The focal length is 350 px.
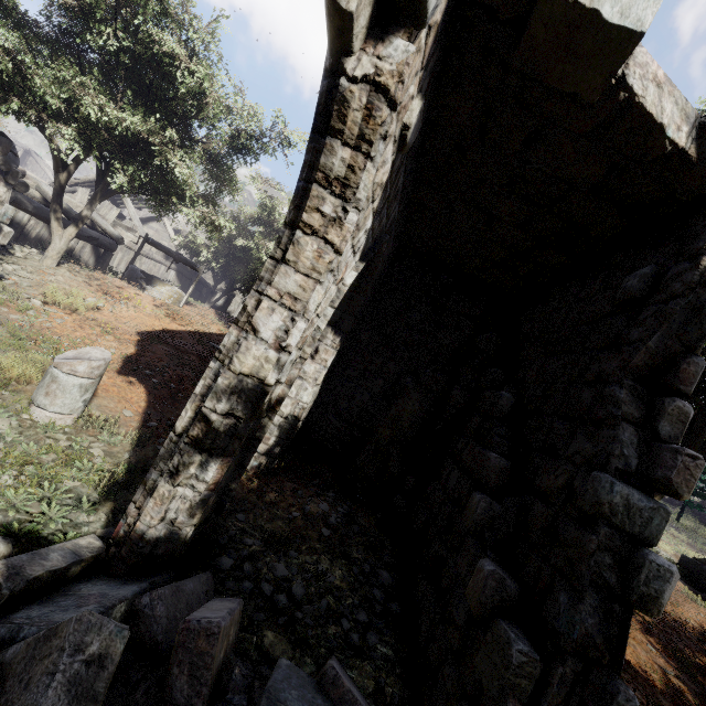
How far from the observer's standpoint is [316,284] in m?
3.02

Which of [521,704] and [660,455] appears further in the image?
[660,455]

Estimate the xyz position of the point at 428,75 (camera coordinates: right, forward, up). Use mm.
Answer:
(676, 3156, 2481)

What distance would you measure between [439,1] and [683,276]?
115 inches

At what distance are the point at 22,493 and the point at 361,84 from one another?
449 cm

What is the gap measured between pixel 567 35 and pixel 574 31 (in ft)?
0.16

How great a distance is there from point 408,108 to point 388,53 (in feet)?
2.99

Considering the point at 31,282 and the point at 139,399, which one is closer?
the point at 139,399

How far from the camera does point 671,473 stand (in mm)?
2619

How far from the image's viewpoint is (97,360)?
4520 millimetres

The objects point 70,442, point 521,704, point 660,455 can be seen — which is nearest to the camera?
point 521,704

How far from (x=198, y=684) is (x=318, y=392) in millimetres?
5293

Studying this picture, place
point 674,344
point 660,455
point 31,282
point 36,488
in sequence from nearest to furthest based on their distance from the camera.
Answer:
point 660,455, point 674,344, point 36,488, point 31,282

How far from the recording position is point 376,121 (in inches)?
96.7

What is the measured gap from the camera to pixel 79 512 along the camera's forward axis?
11.4ft

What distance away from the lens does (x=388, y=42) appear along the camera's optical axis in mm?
2260

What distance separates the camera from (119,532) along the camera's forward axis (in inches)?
115

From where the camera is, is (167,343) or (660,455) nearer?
(660,455)

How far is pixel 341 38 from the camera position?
215 centimetres

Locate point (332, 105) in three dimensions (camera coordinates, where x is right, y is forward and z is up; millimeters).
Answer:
(-141, 2434, 1707)

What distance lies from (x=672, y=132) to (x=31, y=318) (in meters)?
9.36

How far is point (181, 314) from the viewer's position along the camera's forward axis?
421 inches

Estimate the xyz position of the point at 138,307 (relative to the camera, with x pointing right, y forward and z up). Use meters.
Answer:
(-5.93, 9.76, 1.27)
